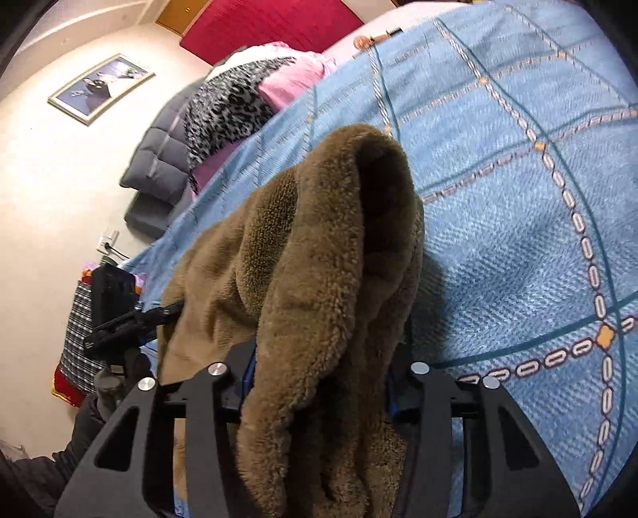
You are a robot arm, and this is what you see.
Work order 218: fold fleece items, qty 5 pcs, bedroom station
Input: Estimate how far from the lens pixel x=481, y=371 is. In metres, please.
Output: Around 0.095 metres.
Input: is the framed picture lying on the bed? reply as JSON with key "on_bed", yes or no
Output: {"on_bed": "no"}
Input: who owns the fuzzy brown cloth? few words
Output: can't tell from a photo
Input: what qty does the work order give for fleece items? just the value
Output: 5 pcs
Input: What's the camera's distance to pixel x=272, y=352 in metres?
Output: Around 0.068 metres.
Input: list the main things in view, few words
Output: brown fuzzy fabric, denim-print bedding, clothes pile, framed picture, grey padded furniture, black gripper
Input: Check whether the distance from the camera to the point at x=331, y=247 is below 0.04 metres.
Output: No.
Input: How far does the camera sit from pixel x=336, y=285 in metres?
Output: Around 0.068 metres.
